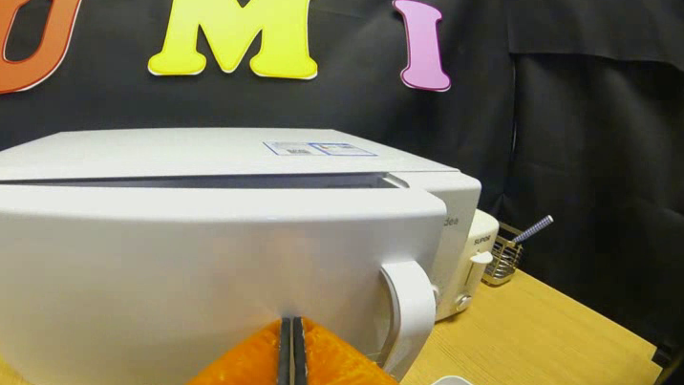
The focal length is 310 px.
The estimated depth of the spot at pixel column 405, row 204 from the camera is 14.0 cm.
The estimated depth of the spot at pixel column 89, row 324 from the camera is 9.7 cm.
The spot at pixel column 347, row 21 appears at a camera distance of 59.5 cm.
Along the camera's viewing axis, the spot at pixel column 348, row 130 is 65.0 cm out.
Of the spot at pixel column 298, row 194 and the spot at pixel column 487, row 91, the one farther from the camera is the spot at pixel column 487, row 91.
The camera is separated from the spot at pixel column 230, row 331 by 12.5 cm.
